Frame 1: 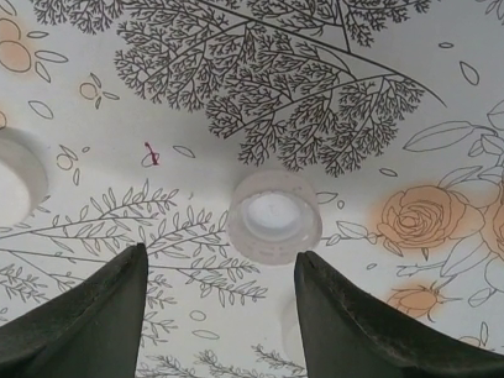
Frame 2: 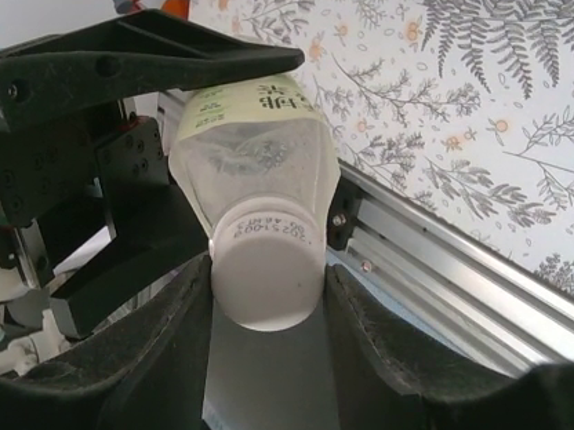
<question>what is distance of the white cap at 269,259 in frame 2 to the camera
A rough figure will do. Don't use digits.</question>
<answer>Fourteen centimetres</answer>
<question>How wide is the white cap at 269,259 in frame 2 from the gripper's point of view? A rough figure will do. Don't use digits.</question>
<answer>Three centimetres</answer>
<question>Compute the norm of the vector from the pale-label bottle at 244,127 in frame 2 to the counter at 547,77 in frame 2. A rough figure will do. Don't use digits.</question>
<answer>Twenty-seven centimetres</answer>
